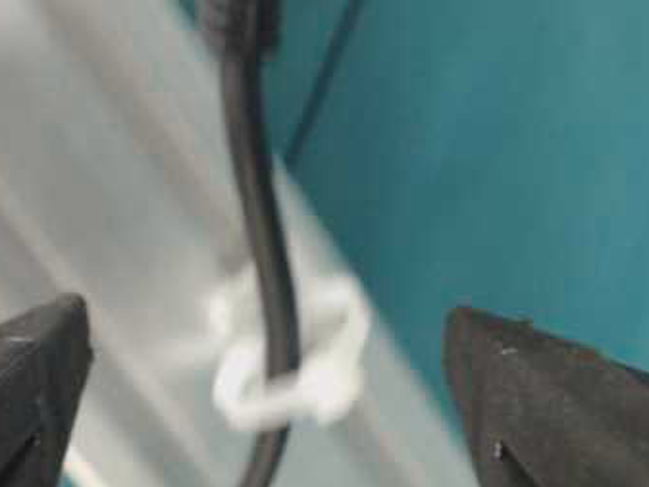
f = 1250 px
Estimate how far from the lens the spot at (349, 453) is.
It's 25.4 cm away.
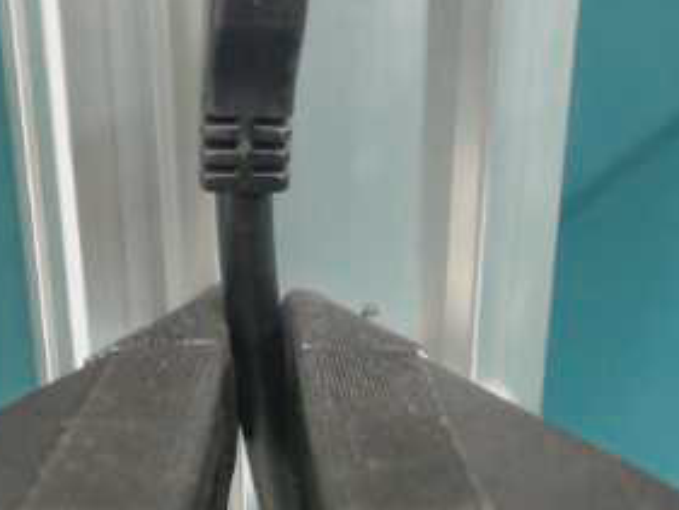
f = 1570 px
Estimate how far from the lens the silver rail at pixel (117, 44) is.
It's 17.2 cm away.
